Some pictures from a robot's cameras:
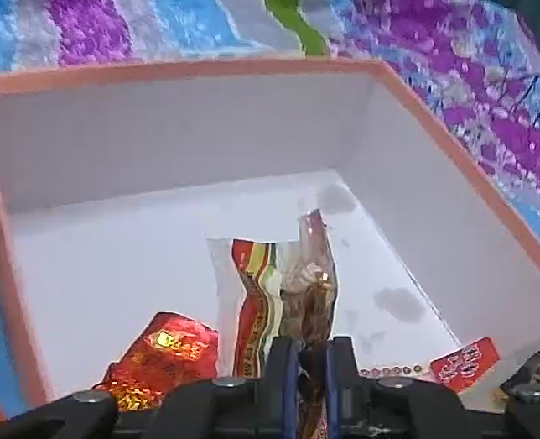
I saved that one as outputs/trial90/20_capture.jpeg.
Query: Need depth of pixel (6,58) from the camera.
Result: The depth is 20.1 inches.
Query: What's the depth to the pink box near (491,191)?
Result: 16.1 inches or so.
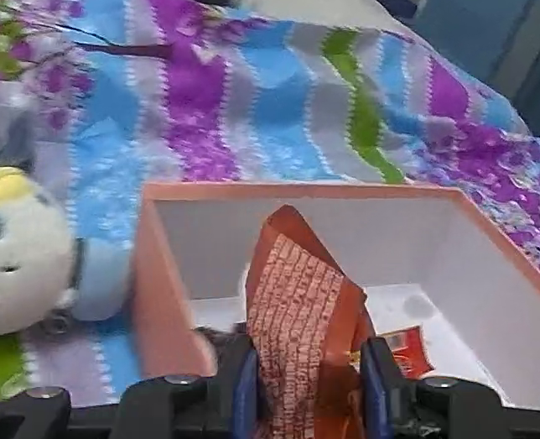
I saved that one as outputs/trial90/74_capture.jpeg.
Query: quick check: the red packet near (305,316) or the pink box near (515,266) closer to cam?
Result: The red packet, it seems.
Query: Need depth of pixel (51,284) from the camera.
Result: 16.7 inches or so.
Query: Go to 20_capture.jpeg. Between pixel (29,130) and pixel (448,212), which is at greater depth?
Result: Looks like pixel (448,212).
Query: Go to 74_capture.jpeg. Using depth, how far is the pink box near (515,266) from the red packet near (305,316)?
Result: About 16.7 inches.
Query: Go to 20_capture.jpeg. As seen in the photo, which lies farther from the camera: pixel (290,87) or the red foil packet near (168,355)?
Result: Farther: pixel (290,87)
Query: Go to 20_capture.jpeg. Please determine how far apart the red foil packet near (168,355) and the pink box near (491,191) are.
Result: I get 9.4 inches.
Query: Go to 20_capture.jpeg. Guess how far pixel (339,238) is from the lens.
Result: Approximately 19.8 inches.
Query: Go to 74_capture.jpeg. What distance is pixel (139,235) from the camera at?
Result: About 17.9 inches from the camera.
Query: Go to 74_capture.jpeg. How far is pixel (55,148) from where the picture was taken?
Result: Looks like 25.2 inches.
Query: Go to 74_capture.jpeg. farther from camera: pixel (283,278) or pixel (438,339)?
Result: It would be pixel (438,339).
